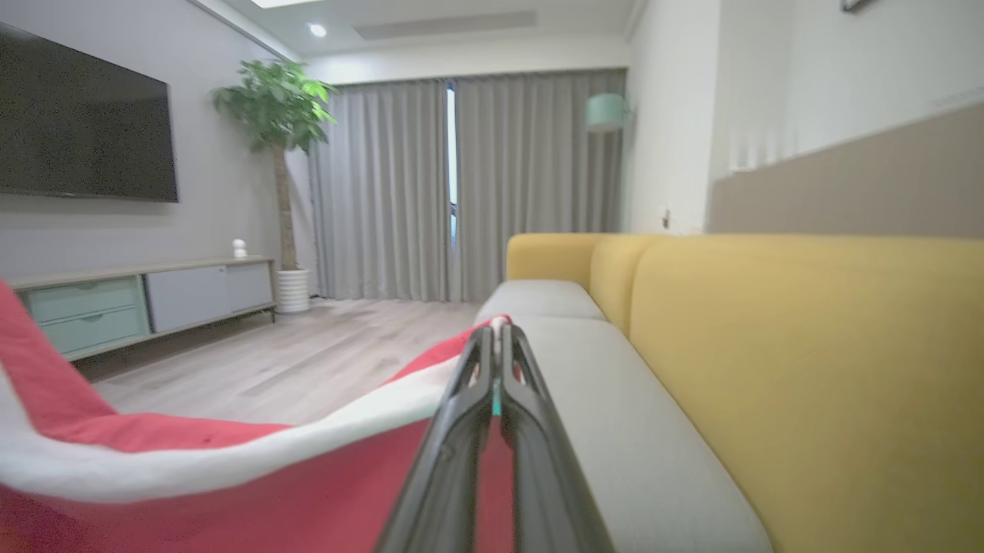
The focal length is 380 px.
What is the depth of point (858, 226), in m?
0.758
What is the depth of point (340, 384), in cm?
169.8
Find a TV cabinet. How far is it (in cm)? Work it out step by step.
Location: (137, 299)
Endpoints: (140, 265), (148, 339)
Apparent size = √((148 - 140)² + (339 - 265)²) = 74 px
Real size ≈ 37.3 cm
Depth = focal length · real size / apparent size = 380 · 37.3 / 74 = 191.5 cm
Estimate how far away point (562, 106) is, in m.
3.240
